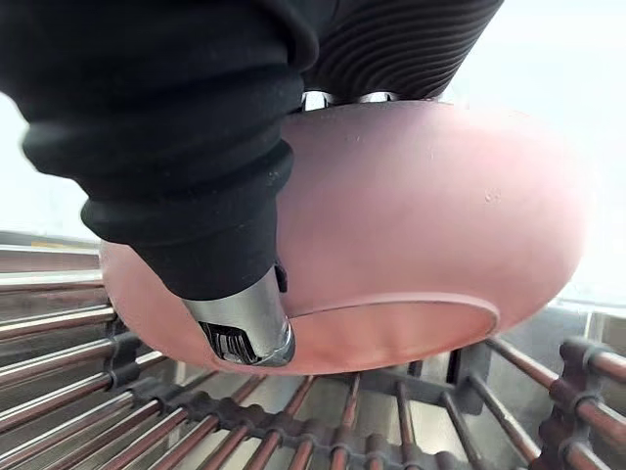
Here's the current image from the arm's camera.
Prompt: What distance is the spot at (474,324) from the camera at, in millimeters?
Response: ~144 mm

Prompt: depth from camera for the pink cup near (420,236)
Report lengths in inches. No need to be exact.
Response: ~3 in

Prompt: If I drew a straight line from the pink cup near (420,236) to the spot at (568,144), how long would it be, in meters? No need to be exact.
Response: ~0.05 m

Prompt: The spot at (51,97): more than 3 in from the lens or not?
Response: no

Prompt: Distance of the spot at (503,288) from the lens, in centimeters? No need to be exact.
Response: ~10 cm

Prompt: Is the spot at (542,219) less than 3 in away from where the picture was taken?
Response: no

